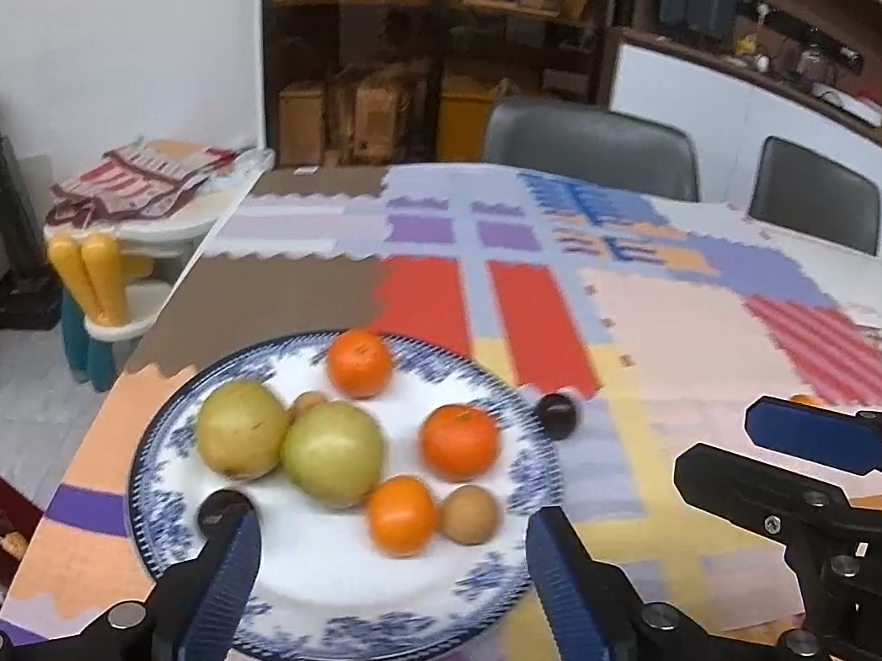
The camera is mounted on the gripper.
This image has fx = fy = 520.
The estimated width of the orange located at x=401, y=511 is 3.0 centimetres.
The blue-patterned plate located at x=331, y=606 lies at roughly 20.4 centimetres from the camera.
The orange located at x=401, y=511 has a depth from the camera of 21.5 centimetres.
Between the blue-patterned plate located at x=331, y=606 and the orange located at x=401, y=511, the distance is 5.1 centimetres.
